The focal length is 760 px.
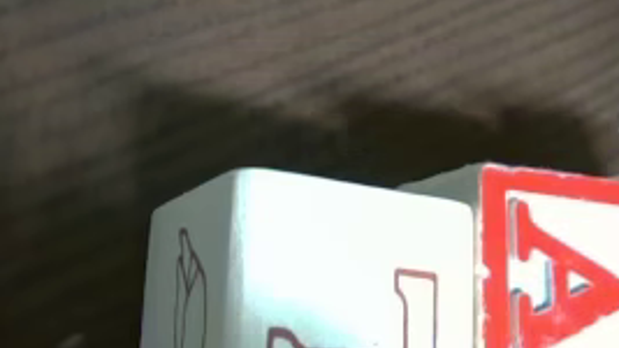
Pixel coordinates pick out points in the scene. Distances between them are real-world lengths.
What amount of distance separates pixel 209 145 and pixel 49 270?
0.028 m

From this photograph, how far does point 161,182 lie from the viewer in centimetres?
10.1

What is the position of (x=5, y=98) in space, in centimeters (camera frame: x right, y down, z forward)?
(-3.9, -1.0, 9.3)

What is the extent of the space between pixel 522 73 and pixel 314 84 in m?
0.043

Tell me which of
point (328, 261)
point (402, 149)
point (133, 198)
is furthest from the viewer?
point (402, 149)

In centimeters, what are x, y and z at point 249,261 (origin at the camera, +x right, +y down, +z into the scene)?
(-0.6, 0.8, 7.2)

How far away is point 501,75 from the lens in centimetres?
13.6

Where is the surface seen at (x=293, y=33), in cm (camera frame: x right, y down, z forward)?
(-0.3, -2.1, 11.6)

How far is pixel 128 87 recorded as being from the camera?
102 millimetres

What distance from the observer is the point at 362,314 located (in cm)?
7.7

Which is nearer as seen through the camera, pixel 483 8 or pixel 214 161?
pixel 214 161

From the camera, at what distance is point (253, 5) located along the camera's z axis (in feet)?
0.374

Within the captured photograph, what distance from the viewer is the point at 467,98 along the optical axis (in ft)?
0.428

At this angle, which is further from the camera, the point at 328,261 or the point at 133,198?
the point at 133,198

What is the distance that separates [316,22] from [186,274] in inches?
2.08

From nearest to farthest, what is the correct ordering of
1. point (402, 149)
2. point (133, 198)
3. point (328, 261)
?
1. point (328, 261)
2. point (133, 198)
3. point (402, 149)

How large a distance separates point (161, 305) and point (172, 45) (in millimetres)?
39

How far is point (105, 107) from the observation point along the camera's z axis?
0.099m

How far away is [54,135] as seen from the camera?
0.313ft

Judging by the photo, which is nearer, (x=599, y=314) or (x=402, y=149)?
(x=599, y=314)

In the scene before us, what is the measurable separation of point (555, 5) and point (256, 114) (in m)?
0.067

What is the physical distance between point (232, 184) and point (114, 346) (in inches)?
1.31

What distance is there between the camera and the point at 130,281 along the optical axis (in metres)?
0.096
